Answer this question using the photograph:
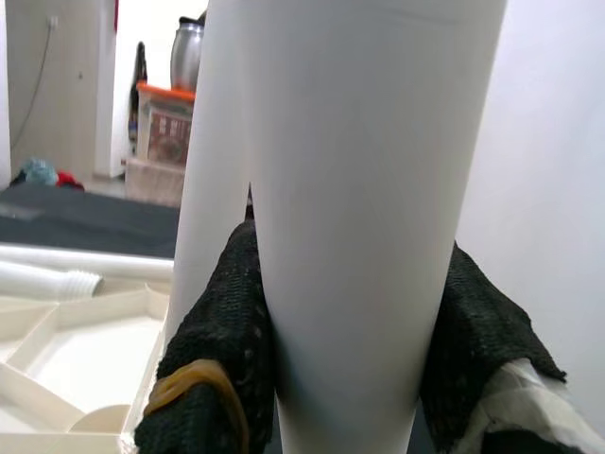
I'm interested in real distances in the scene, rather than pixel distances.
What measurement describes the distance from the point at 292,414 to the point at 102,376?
0.323 meters

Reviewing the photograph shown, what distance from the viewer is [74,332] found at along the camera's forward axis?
1.232 feet

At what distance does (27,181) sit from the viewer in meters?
0.868

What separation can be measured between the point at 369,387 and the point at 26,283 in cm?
44.9

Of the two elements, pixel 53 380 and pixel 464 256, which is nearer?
pixel 464 256

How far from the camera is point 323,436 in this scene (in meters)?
0.068

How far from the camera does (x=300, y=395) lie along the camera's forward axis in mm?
66

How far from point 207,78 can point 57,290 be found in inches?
14.70

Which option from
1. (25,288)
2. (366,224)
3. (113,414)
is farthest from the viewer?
(25,288)

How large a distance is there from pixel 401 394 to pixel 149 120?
1.247 meters

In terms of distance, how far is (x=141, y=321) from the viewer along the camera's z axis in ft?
1.353

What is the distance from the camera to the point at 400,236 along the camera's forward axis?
2.11 inches

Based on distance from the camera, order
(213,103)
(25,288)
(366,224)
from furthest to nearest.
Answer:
1. (25,288)
2. (213,103)
3. (366,224)

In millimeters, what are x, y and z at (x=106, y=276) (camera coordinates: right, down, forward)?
(-225, 61, 439)

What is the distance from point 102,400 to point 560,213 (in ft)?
1.365

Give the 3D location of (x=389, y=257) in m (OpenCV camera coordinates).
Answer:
(0.012, 0.005, 0.054)

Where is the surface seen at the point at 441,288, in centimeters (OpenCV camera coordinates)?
(2.2, 1.0, 6.1)

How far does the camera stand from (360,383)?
0.062m

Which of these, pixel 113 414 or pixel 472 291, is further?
pixel 113 414

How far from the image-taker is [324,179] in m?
0.052

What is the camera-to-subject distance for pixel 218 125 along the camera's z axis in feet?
0.402

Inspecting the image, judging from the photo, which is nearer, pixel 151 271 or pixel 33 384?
pixel 33 384

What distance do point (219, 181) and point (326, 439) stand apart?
8.7cm
